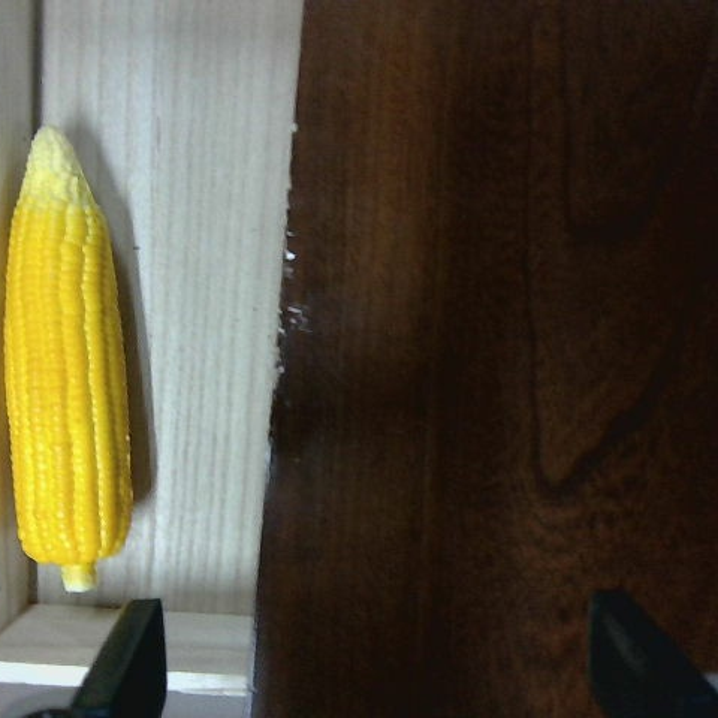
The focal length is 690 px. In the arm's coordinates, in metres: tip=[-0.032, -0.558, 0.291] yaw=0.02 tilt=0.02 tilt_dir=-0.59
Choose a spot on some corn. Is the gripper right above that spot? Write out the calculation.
Corn: at (65, 367)
Where the gripper would land: (354, 532)
Offset right in the image ≈ -0.113 m
Offset up in the image ≈ 0.041 m
Image right, in the arm's axes = (cos(yaw), sin(yaw)) = (cos(0.02), sin(0.02)) = (1.000, 0.020)
Image up, in the arm's axes = (-sin(yaw), cos(yaw)) = (-0.020, 1.000)
Move = offset right × image right + offset up × image up = -0.113 × (1.000, 0.020) + 0.041 × (-0.020, 1.000) = (-0.114, 0.039) m
Target = tip + move = (-0.032, -0.558) + (-0.114, 0.039) = (-0.146, -0.519) m
Distance to move = √((-0.114)² + 0.039²) = 0.120 m
Lined up (within 0.02 m)? 0.120 ≥ 0.02, so no
